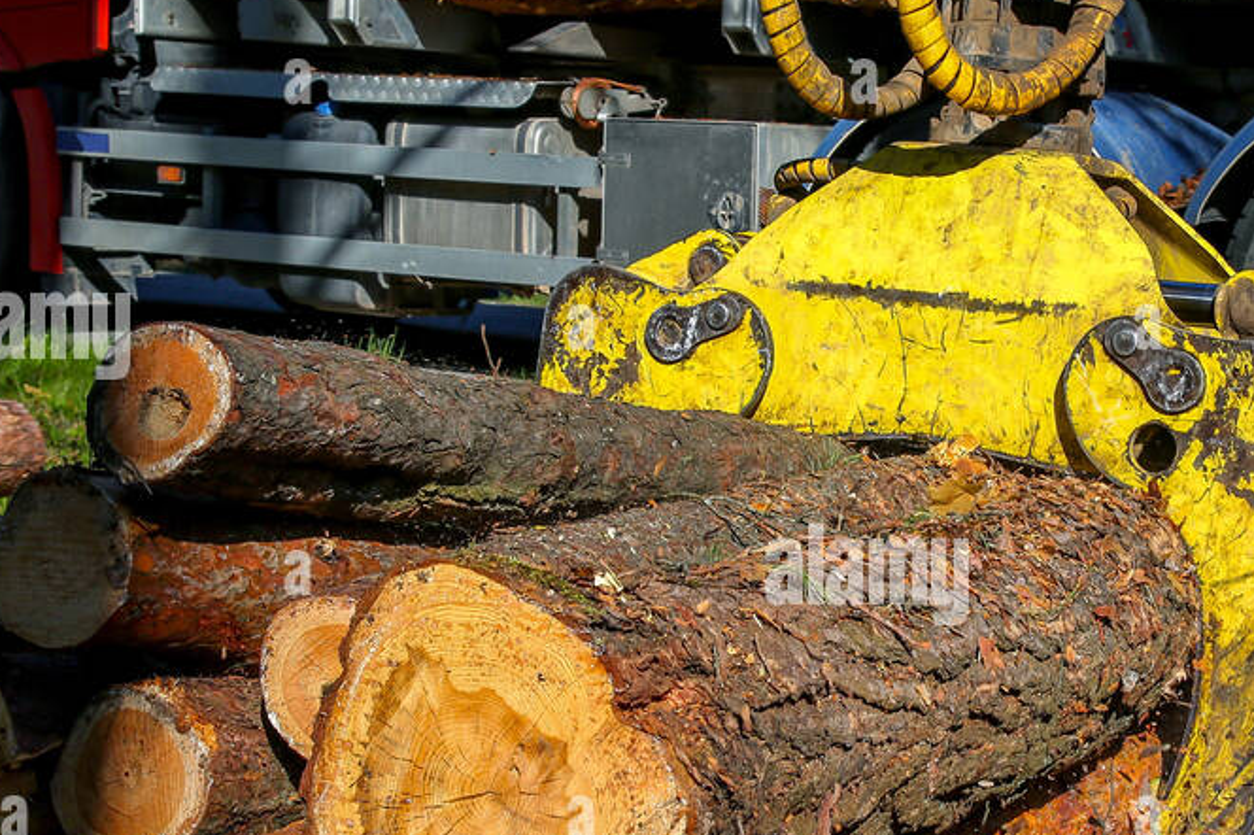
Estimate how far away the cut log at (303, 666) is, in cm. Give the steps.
Edges: (343, 593), (305, 760)
True size ≈ 24.0 cm
Size in pixels = √((343 - 305)² + (760 - 593)²) = 171 px
Focal length ≈ 1980 px
Depth = focal length · true size / size in pixels = 1980 · 24.0 / 171 = 277.9 cm
